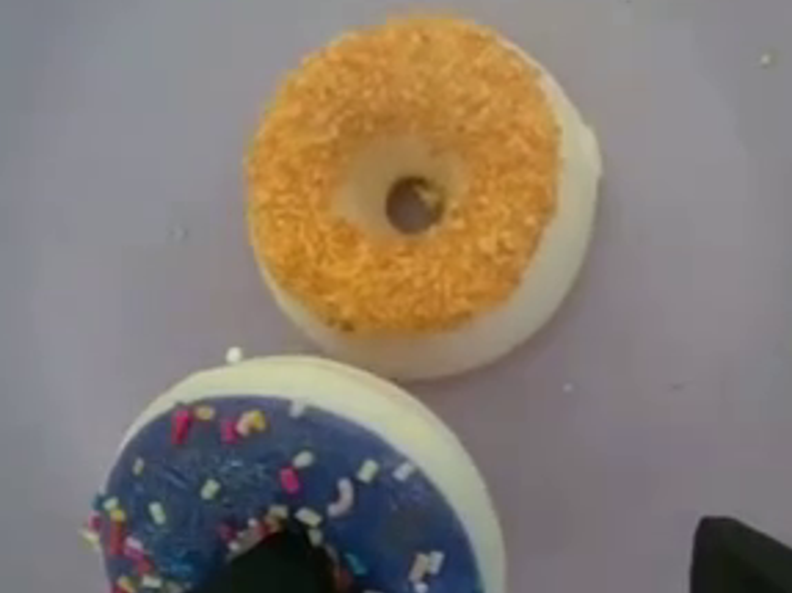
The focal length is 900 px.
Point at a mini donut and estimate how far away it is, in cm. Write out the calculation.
Pixel: (420, 117)
Edges: (318, 50), (521, 343)
Span in the image = √((521 - 318)² + (343 - 50)²) = 356 px
Actual span ≈ 4.8 cm
Depth = focal length · actual span / span in the image = 900 · 4.8 / 356 = 12.1 cm
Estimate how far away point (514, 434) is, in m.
0.138
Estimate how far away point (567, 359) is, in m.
0.136
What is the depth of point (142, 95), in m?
0.147
